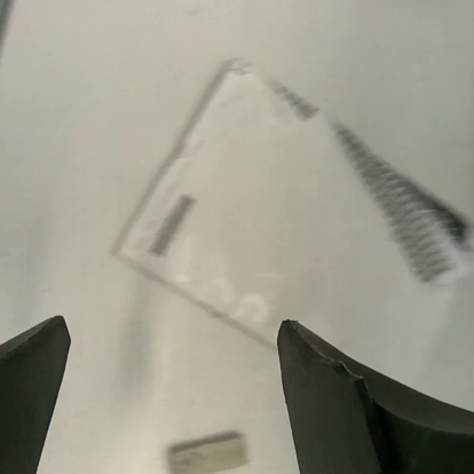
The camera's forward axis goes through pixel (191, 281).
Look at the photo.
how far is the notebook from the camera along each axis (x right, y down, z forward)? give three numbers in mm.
(68, -21, 332)
